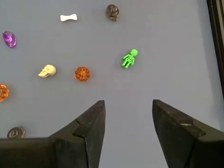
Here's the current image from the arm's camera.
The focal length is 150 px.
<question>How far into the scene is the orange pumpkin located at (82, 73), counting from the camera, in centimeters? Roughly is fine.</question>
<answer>23</answer>
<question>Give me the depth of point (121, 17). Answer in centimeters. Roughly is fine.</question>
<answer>26</answer>
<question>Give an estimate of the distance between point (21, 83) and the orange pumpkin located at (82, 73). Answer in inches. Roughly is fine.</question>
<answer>3</answer>
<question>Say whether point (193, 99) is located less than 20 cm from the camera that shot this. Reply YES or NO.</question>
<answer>NO</answer>
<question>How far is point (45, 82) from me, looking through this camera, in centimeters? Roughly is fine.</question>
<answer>22</answer>
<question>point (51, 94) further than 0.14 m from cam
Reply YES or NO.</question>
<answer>YES</answer>
